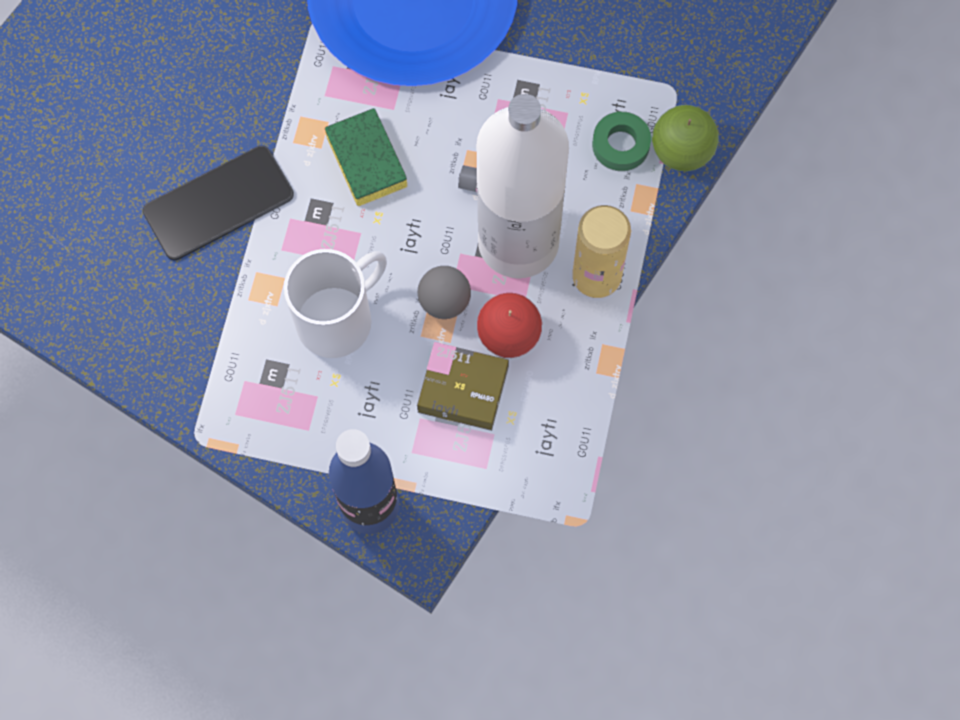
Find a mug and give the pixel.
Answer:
(330, 298)

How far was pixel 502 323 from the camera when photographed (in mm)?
1713

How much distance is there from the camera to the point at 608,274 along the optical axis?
171.9 cm

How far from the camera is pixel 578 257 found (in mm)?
1713

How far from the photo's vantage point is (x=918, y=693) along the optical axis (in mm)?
2390

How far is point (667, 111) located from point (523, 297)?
26.5cm

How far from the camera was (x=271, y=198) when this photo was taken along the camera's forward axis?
1816mm

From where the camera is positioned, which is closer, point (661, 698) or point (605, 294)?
point (605, 294)

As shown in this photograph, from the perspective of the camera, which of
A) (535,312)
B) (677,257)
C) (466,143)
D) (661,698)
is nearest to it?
(535,312)

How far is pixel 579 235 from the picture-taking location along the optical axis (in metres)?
1.669

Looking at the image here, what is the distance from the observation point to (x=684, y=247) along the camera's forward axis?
2608 mm

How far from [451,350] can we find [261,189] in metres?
0.284

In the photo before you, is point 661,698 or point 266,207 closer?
point 266,207

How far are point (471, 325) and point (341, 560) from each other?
2.552 ft

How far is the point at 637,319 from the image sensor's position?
8.434 feet

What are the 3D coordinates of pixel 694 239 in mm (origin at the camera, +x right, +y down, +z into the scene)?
(335, -188, 2612)

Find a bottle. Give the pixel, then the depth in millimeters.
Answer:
(363,483), 1553 millimeters

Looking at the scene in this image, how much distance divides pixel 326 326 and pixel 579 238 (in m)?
0.268

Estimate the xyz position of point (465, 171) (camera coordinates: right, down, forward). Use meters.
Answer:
(-0.016, -0.204, 1.806)
